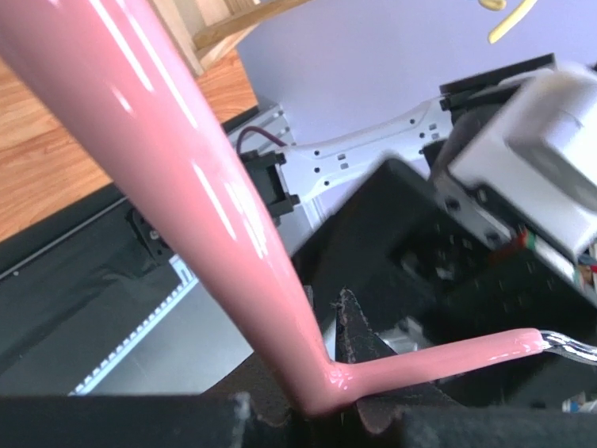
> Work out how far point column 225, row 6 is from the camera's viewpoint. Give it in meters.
I'd estimate 0.796 m.
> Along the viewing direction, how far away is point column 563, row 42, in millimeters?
I'd say 669 mm.
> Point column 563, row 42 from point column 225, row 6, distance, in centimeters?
Around 48.9 cm.
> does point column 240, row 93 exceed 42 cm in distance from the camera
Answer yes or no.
yes
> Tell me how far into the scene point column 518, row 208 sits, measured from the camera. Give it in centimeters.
It's about 18.5 cm away.
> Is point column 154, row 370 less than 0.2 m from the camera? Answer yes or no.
no
